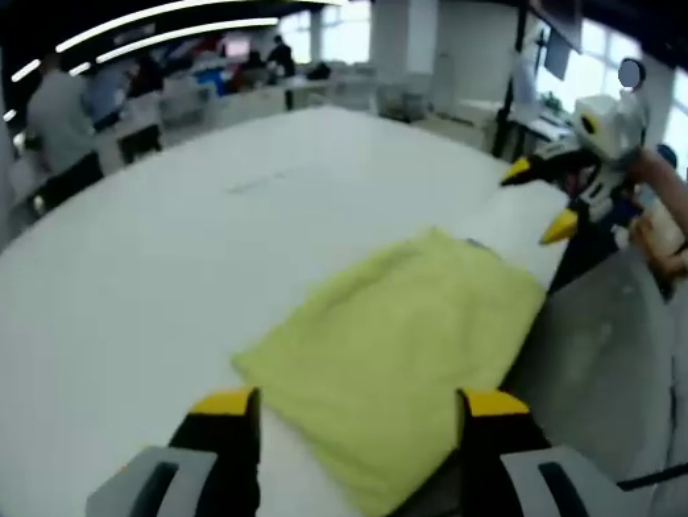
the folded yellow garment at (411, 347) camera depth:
272 mm
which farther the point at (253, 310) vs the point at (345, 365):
the point at (253, 310)
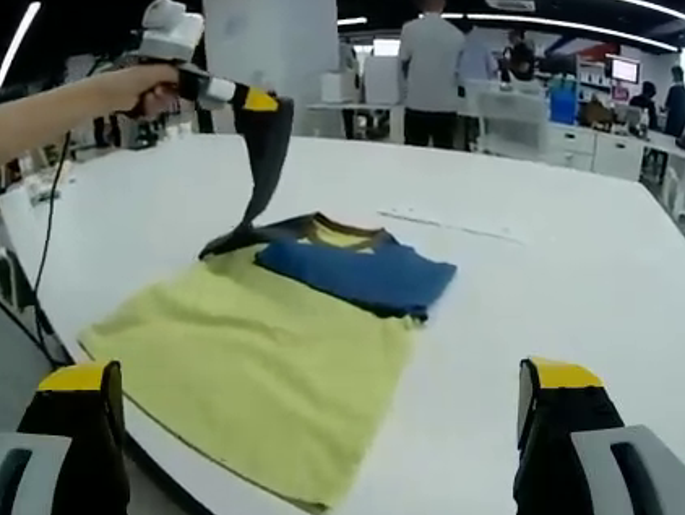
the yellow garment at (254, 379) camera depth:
326 mm
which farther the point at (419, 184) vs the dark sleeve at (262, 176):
the point at (419, 184)
